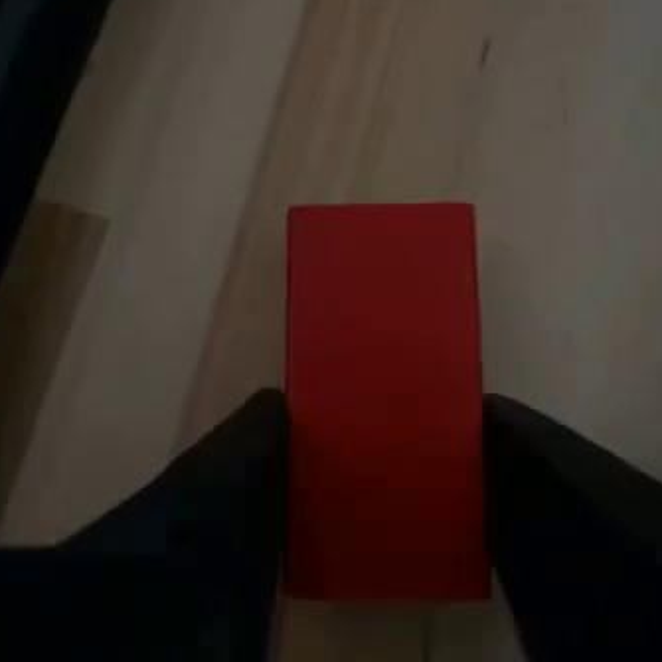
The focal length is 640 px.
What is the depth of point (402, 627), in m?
0.099
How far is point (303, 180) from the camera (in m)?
0.113
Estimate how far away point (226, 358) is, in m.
0.108
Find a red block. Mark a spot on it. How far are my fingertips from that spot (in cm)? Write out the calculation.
Where the fingertips would meet: at (388, 424), depth ≈ 11.0 cm
Red block: at (384, 396), depth ≈ 9.3 cm
Forward = object depth − fingertip depth = 9.3 − 11.0 = -1.7 cm
Right of the fingertips ≈ -0.2 cm
Down from the fingertips ≈ -0.7 cm
Straight-line distance = √(forward² + right² + down²) = √((-1.7)² + (-0.2)² + (-0.7)²) = 1.8 cm
